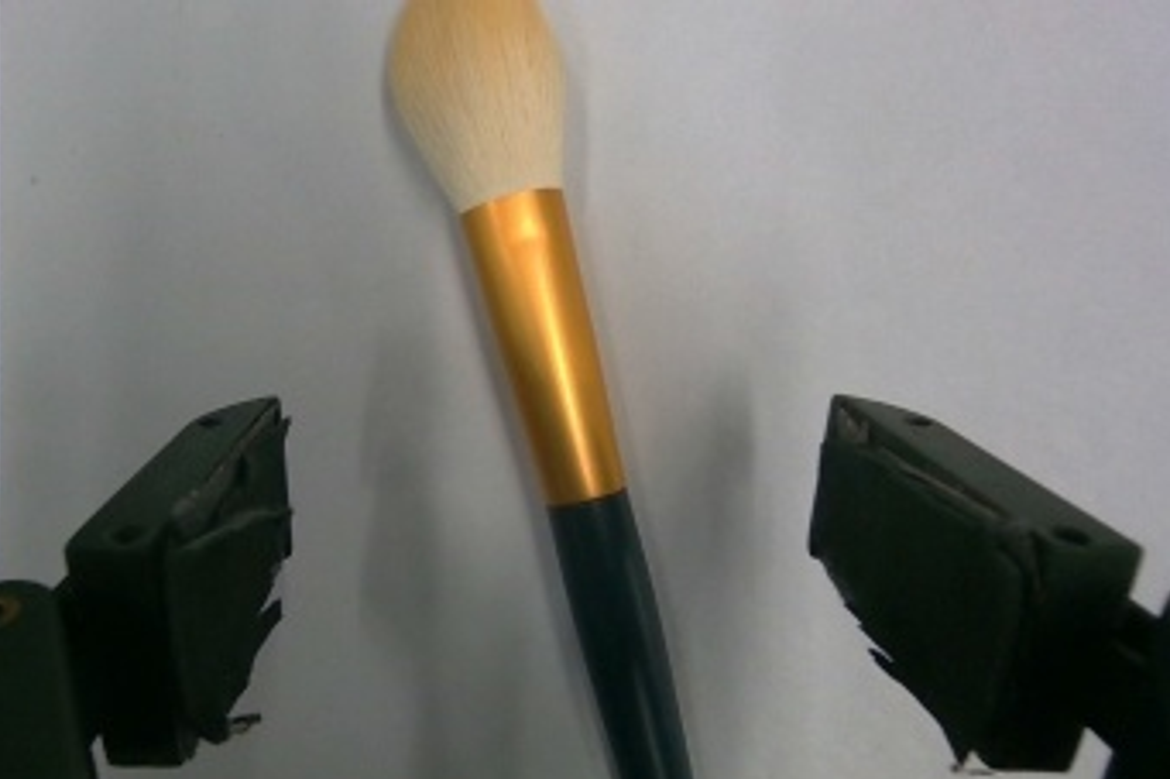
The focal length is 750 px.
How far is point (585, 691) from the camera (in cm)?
12.4
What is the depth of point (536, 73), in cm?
11.5
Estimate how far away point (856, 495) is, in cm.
8.3
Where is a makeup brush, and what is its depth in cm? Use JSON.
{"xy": [475, 70], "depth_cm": 11.3}
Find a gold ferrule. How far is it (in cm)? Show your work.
Location: (516, 228)
Edge pixels: (510, 198), (577, 500)
Size in the image = √((577 - 510)² + (500 - 198)²) = 309 px
True size ≈ 4.7 cm
Depth = focal length · true size / size in the image = 750 · 4.7 / 309 = 11.4 cm
